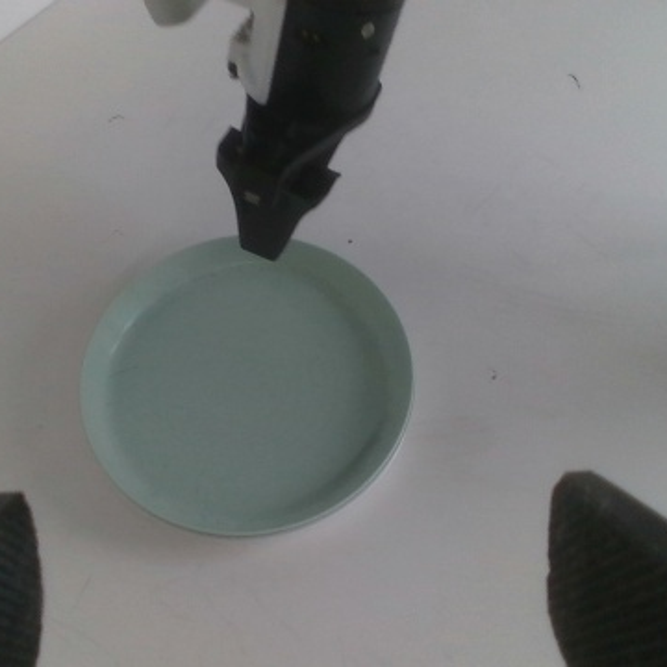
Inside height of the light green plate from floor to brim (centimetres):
1.9
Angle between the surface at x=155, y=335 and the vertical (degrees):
87
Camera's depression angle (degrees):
56
